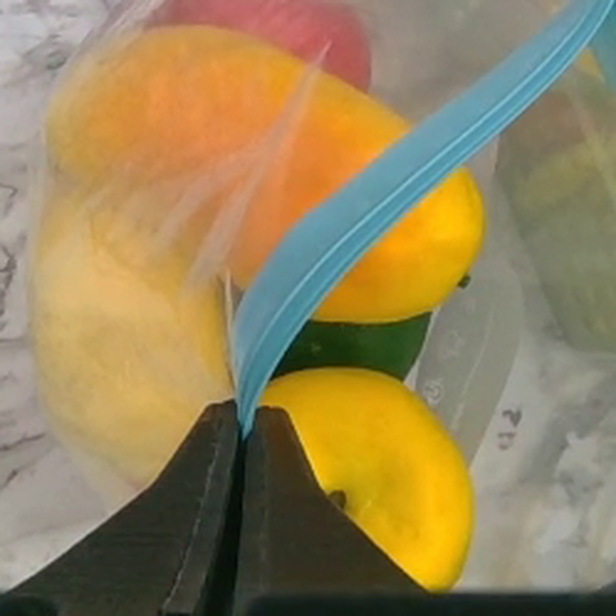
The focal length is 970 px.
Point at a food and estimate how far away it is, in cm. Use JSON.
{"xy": [379, 453], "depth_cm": 25.1}
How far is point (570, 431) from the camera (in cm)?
45.9
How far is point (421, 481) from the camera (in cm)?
25.0
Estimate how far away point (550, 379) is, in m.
0.456
